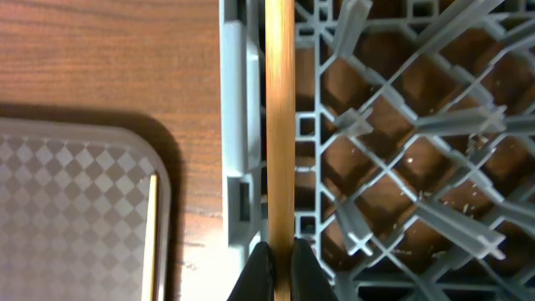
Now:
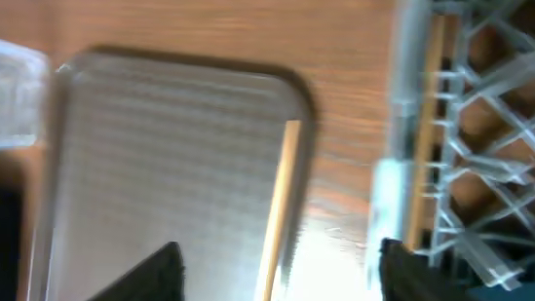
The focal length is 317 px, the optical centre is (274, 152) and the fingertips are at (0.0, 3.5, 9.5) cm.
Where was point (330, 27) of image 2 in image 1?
[182, 67]
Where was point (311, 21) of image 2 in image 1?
[160, 61]
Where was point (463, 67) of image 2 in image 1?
[321, 106]
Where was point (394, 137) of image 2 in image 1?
[231, 212]
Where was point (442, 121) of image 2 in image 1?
[306, 166]
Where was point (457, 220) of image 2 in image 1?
[333, 271]
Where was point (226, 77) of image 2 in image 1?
[73, 131]
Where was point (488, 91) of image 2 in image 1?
[348, 131]
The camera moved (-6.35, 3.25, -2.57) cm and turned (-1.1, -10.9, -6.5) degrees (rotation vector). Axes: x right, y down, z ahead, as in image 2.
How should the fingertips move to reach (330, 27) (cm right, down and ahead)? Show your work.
Match in image 1: (182, 67)
Lens distortion: small
Corrected for the turn = (182, 67) rotated by (1.1, 10.9, 6.5) degrees = (254, 57)
Shift in x = 254 - 330 = -76 px
Pixels from centre = 254 - 274 = -20 px
Depth = (focal length · move right - pixels from centre · move ahead) / shift = (317 · (-6.35) - (-20) · (-2.57)) / (-76) = (-2012.95 - 51.4) / (-76) = -2064.35 / (-76) = 27.2 cm
Right of the camera = (x - centre x) · depth / focal length = (330 - 274) · 27.2 / 317 = 4.8 cm
Down from the camera = (y - centre y) · depth / focal length = (27 - 152) · 27.2 / 317 = -10.7 cm
From the fingertips = (right, down, depth) - fingertips = (4.8, -10.7, 27.2) - (0.0, 3.5, 9.5) = (4.8, -14.2, 17.7) cm
Would closing now pinch that exact spot? no
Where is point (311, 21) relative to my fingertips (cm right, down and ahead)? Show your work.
Match in image 1: (160, 61)
Lens distortion: small
Corrected for the turn = (160, 61) rotated by (1.1, 10.9, 6.5) degrees = (235, 50)
Shift in x = 235 - 311 = -76 px
Pixels from centre = 235 - 274 = -39 px
Depth = (focal length · move right - pixels from centre · move ahead) / shift = (317 · (-6.35) - (-39) · (-2.57)) / (-76) = (-2012.95 - 100.23) / (-76) = -2113.18 / (-76) = 27.8 cm
Right of the camera = (x - centre x) · depth / focal length = (311 - 274) · 27.8 / 317 = 3.2 cm
Down from the camera = (y - centre y) · depth / focal length = (21 - 152) · 27.8 / 317 = -11.5 cm
From the fingertips = (right, down, depth) - fingertips = (3.2, -11.5, 27.8) - (0.0, 3.5, 9.5) = (3.2, -15.0, 18.3) cm
Would closing now pinch that exact spot? no
